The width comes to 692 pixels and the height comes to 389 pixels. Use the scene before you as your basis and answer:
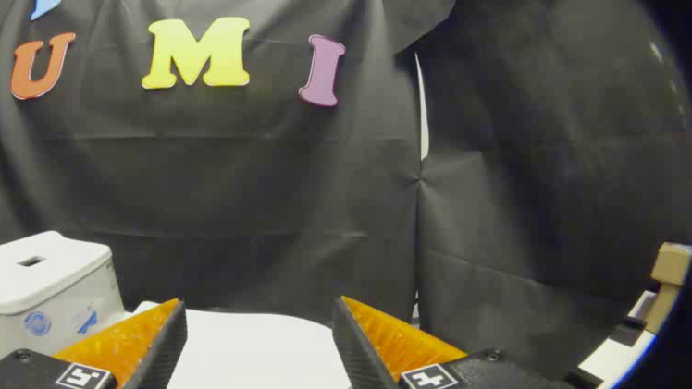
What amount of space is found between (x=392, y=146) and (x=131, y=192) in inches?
39.78

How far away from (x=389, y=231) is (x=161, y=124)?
982 millimetres

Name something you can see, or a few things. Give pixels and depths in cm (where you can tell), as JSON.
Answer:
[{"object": "black cloth wall", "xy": [219, 202], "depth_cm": 100.9}, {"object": "tank", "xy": [26, 294], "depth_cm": 19.5}, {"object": "toilet lid", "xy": [257, 363]}]

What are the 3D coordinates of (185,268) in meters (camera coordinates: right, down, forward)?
(-0.604, 0.340, 1.002)

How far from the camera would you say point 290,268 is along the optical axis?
1.156m

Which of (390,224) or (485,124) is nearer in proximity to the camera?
(485,124)

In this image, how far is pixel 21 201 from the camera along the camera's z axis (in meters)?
0.656

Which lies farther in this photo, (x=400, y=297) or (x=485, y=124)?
(x=400, y=297)

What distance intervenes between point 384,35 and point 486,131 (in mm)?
623

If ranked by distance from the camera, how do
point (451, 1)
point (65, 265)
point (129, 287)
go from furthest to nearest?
point (129, 287), point (451, 1), point (65, 265)

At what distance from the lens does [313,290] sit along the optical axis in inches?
46.48

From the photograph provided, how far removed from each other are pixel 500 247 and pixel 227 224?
96.2 cm

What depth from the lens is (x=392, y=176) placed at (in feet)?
3.801

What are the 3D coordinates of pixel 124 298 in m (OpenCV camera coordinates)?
(-0.891, 0.530, 0.922)

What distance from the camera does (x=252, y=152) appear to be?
1.019 meters

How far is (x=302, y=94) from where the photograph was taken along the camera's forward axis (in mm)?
1040

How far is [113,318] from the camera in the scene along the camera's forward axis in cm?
42.8

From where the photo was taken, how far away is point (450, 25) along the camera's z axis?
885 mm
